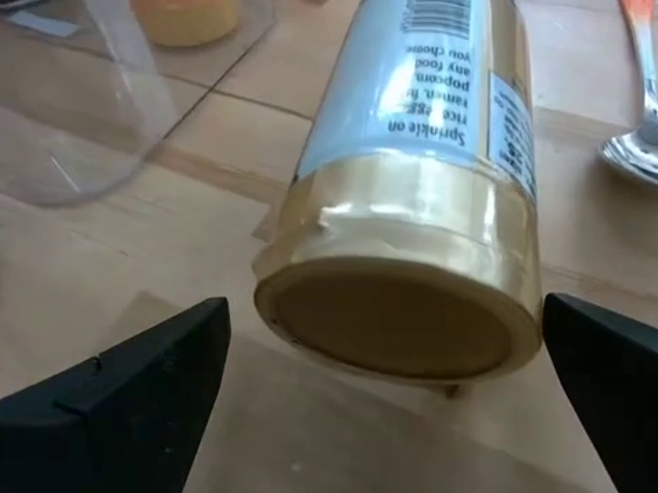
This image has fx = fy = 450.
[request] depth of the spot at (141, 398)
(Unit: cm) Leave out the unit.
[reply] 7.3
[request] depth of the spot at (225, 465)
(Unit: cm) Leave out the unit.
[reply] 11.2
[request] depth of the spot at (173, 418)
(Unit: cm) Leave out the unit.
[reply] 8.3
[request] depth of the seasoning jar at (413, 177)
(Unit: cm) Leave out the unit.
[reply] 8.2
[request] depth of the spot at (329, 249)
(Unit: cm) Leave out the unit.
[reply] 7.8
